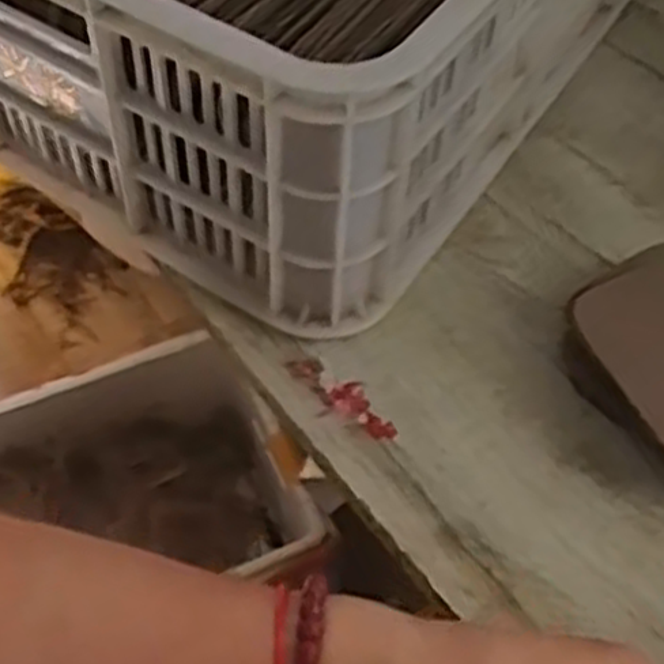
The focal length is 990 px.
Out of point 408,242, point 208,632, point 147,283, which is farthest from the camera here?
point 147,283

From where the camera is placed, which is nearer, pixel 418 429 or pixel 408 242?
pixel 418 429

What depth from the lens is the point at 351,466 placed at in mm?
514

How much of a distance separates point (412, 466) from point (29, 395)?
590 millimetres

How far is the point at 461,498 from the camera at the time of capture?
20.02 inches

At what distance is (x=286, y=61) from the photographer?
0.392 metres

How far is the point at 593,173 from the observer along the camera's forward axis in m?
0.648

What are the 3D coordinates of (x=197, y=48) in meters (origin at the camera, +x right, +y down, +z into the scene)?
(-0.059, -0.125, 0.421)

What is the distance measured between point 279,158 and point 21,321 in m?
0.931

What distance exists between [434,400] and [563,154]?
0.221m

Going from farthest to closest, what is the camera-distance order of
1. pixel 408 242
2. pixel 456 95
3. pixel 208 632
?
1. pixel 408 242
2. pixel 456 95
3. pixel 208 632

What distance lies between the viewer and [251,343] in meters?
0.565

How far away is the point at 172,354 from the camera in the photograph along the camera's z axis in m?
1.029

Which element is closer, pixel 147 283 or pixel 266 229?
pixel 266 229

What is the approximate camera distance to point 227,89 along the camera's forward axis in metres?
0.437

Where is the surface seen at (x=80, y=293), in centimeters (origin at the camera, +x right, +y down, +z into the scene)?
(-33.2, -5.3, 130.6)

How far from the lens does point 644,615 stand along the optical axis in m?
0.476

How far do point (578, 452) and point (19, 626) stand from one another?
0.297 metres

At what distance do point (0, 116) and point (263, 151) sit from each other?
9.29 inches

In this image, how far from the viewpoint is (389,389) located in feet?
1.775

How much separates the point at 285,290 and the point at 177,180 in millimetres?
85

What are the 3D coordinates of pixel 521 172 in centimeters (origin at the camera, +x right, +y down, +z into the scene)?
(12.4, -10.5, 64.0)

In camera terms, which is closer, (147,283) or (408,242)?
(408,242)
